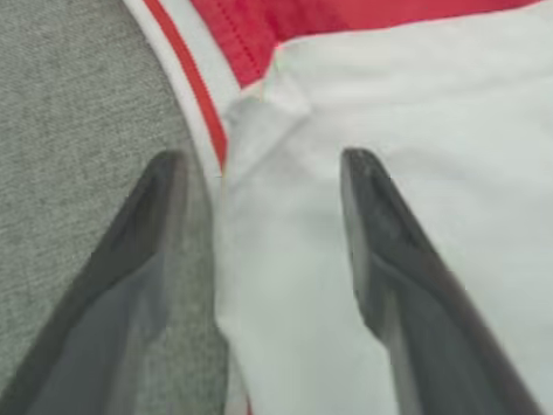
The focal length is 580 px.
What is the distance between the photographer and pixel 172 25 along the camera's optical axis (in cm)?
14.0

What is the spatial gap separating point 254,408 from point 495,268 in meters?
0.06

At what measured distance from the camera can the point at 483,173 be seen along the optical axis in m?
0.13

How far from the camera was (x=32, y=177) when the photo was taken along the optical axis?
0.13 meters

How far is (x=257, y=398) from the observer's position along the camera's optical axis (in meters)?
0.12

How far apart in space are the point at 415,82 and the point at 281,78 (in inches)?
1.26

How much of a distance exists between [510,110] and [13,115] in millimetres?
121

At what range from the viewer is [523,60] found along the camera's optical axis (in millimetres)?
138

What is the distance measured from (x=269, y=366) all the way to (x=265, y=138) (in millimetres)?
50

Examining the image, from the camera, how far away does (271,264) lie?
0.13 metres

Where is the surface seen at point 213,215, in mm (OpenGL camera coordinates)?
(-15, -2, -133)

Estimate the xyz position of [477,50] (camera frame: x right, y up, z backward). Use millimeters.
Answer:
(49, 38, -138)

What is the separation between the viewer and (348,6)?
5.50 inches

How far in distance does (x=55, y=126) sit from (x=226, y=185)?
4.6cm

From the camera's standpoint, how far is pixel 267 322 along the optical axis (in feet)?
0.41

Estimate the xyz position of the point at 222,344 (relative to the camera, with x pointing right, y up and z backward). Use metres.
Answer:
(-0.012, -0.029, -0.129)

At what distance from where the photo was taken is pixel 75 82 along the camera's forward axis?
141 millimetres

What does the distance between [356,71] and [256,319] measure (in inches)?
2.44
